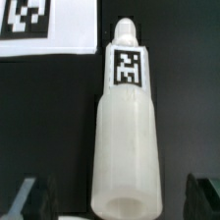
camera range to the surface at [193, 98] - 6 in.
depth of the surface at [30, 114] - 5 in.
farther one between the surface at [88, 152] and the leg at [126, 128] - The surface at [88, 152].
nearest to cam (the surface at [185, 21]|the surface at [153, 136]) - The surface at [153, 136].
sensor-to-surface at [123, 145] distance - 4 in.
